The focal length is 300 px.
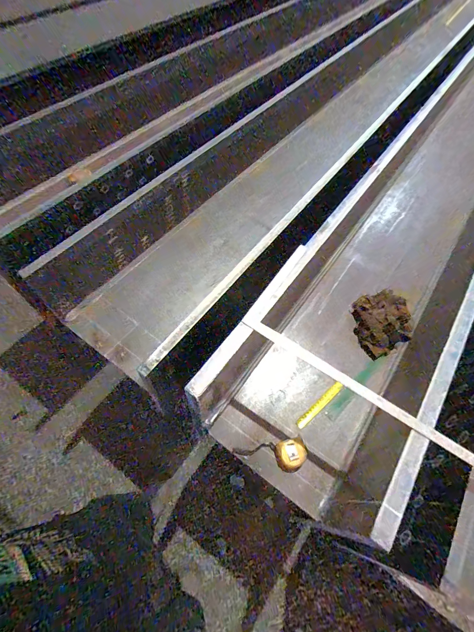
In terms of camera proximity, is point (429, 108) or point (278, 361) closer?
point (278, 361)

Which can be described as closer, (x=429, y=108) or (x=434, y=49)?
(x=429, y=108)

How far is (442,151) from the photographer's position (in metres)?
1.37

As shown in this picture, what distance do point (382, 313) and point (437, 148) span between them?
1022mm

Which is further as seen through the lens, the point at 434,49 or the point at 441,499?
the point at 434,49

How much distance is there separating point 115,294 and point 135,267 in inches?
4.58

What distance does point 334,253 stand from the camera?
1.02m

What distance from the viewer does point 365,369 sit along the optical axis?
33.58 inches

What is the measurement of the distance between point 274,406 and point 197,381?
30.5 centimetres

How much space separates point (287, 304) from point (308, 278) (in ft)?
0.41

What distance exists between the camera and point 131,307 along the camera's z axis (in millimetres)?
894

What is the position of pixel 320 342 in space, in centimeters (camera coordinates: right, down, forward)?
(23.9, 7.5, 86.9)

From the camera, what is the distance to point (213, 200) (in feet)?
3.63

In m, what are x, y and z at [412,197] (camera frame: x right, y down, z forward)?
(0.686, -0.462, 1.185)

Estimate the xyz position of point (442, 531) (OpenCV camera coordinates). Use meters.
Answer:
(0.348, 0.366, 0.515)

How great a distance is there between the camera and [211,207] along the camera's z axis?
44.23 inches

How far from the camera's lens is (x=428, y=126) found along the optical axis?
142.6cm

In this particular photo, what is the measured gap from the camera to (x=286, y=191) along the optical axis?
4.043 feet

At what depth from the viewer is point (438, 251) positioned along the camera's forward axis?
1057 mm

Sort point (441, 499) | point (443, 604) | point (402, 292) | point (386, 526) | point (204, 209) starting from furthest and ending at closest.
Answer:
1. point (204, 209)
2. point (402, 292)
3. point (443, 604)
4. point (441, 499)
5. point (386, 526)

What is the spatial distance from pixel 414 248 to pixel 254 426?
0.83 m

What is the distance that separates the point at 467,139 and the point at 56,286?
1.86 meters

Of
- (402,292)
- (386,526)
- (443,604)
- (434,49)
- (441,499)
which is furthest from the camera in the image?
(434,49)
